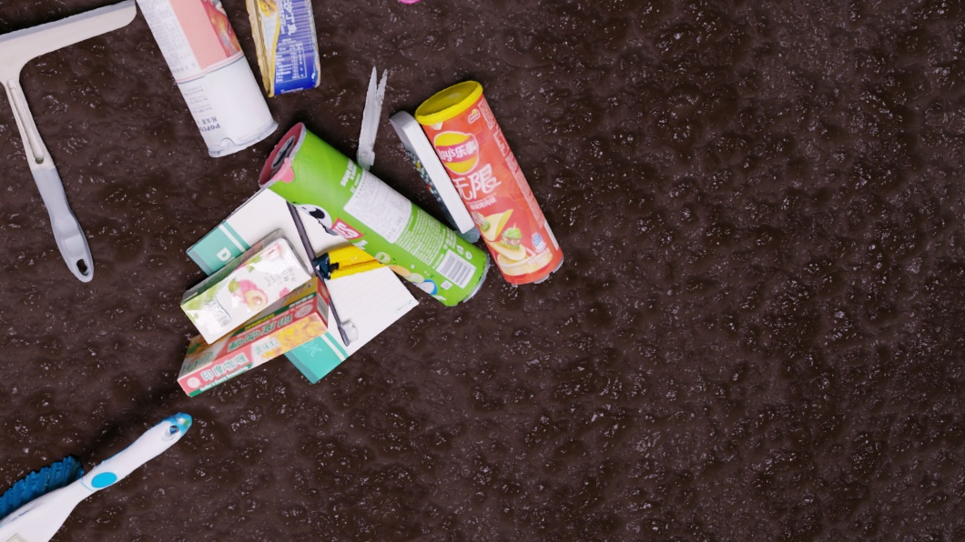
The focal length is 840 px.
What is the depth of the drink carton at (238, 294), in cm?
83.5
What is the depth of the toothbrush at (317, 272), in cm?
86.3
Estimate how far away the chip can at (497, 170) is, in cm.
85.8
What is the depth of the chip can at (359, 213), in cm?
81.4
